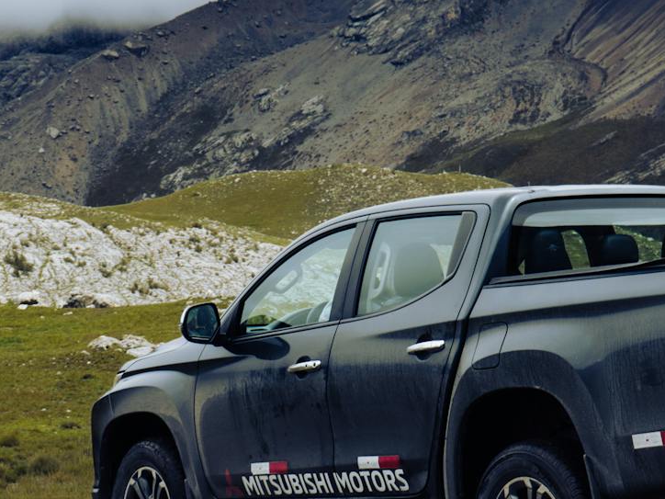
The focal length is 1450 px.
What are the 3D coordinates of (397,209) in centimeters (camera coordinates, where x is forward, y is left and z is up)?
(1015, -46, 28)

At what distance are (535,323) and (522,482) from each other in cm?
101

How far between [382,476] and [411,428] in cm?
44

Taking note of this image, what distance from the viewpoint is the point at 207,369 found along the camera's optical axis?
11333 mm

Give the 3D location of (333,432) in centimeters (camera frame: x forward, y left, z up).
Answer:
(1009, -1, -127)

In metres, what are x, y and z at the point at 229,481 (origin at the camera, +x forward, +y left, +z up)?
(10.94, 0.78, -1.75)

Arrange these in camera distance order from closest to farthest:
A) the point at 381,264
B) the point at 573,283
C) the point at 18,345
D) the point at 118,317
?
1. the point at 573,283
2. the point at 381,264
3. the point at 18,345
4. the point at 118,317

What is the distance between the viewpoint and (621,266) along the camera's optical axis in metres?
8.36

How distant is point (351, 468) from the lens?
994 cm

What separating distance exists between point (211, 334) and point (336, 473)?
1752 mm

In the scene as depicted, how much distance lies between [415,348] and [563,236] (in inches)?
49.4

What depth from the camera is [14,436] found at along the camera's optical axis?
96.7 feet

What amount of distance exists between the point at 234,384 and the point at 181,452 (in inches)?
33.6

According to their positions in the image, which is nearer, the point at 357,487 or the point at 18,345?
the point at 357,487

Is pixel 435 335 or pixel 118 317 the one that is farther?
pixel 118 317

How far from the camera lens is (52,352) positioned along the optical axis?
50.2 m

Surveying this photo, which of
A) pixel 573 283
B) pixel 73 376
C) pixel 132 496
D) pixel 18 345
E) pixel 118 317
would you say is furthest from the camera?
pixel 118 317

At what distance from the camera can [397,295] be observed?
9.96 metres

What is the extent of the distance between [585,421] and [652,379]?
54 centimetres

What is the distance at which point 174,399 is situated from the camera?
1154 cm

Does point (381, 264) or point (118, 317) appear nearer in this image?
point (381, 264)

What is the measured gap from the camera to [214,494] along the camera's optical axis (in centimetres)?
1108

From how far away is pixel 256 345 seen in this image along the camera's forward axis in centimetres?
1086
